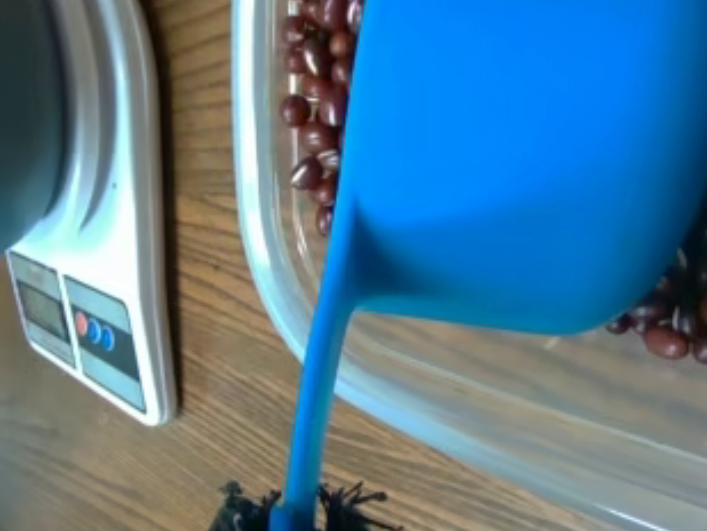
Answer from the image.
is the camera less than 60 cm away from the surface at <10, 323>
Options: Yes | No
Yes
